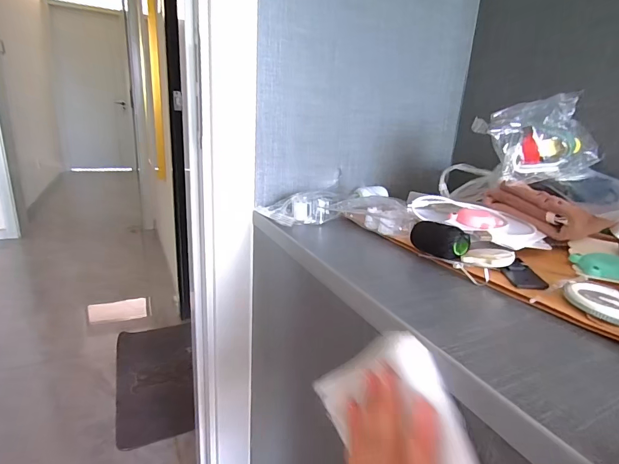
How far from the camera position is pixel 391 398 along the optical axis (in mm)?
234

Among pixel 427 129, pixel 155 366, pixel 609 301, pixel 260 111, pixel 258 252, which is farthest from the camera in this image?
pixel 155 366

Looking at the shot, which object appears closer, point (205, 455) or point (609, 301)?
point (609, 301)

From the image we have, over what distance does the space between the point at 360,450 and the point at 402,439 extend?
0.05m

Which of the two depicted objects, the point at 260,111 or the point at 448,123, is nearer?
the point at 260,111

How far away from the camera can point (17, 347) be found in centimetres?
158.4

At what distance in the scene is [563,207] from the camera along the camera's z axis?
0.35m

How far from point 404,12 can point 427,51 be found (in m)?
0.07

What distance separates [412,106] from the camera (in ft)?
1.85

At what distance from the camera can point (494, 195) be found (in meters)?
0.41

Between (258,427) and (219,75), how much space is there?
1.807ft

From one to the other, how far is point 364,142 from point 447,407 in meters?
0.41

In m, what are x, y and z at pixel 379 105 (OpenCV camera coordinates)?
(0.102, -0.186, 0.536)

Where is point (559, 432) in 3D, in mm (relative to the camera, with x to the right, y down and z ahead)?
(113, 91, 166)

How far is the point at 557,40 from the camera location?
1.571ft

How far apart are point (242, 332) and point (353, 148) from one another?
1.059 ft

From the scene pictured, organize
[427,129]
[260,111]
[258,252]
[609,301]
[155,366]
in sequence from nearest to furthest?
1. [609,301]
2. [260,111]
3. [258,252]
4. [427,129]
5. [155,366]

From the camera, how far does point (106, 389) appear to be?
1.22 metres

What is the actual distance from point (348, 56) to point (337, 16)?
0.05 metres

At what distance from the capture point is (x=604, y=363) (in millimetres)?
218

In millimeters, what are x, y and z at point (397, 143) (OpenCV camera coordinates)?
(138, -139, 571)

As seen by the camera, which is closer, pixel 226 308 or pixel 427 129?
pixel 226 308

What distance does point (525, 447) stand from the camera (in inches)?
6.72
